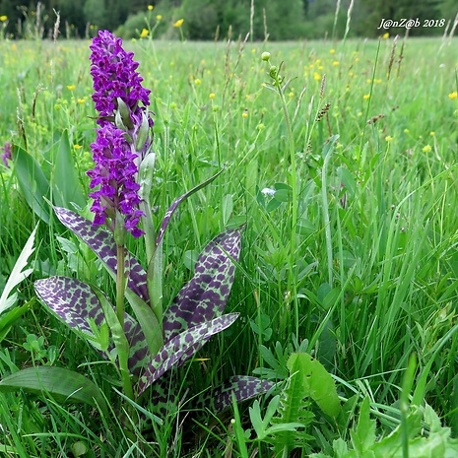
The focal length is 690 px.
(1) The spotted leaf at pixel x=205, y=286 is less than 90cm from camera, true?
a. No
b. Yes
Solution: b
